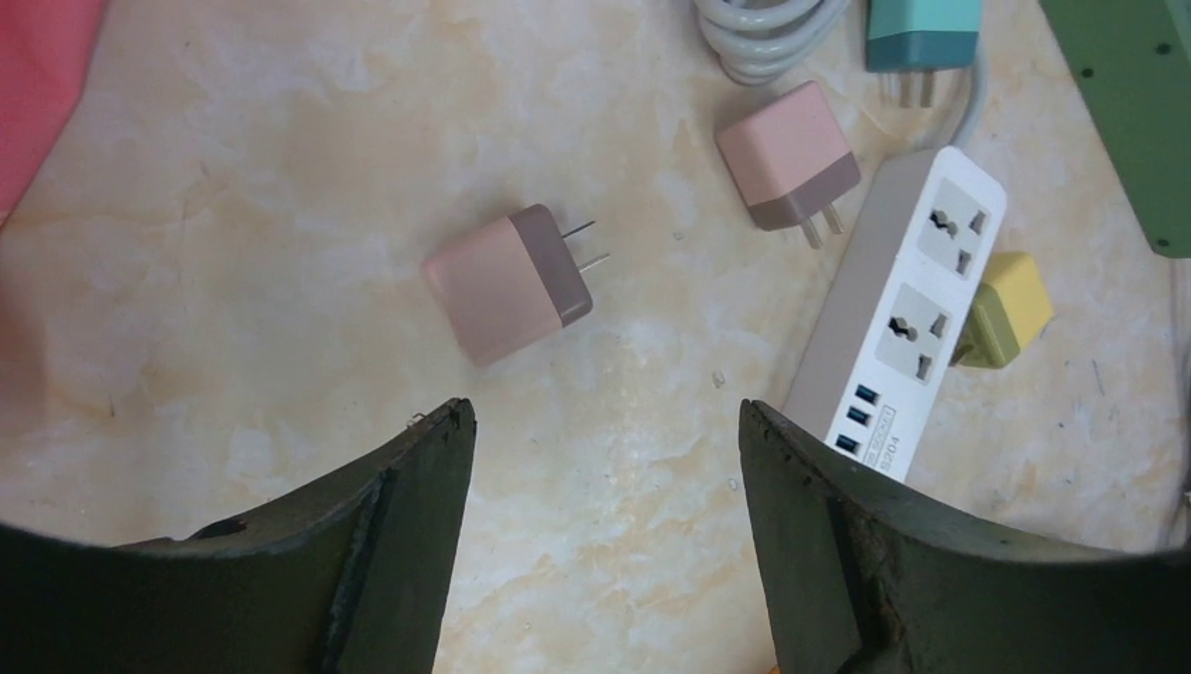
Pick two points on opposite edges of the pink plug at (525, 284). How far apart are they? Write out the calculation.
Real size ~ 4.0 cm
Edges: (494, 222), (550, 332)
Apparent size = sqrt((550 - 494)**2 + (332 - 222)**2) = 123 px
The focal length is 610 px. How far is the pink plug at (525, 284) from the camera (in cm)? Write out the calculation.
Distance from the camera = focal length * real size / apparent size = 610 * 4.0 / 123 = 19.8 cm
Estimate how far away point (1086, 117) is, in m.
0.327
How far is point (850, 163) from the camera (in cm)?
24.0
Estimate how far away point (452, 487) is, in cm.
13.2
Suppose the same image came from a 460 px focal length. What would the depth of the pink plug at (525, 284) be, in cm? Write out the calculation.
Distance from the camera = focal length * real size / apparent size = 460 * 4.0 / 123 = 15.0 cm
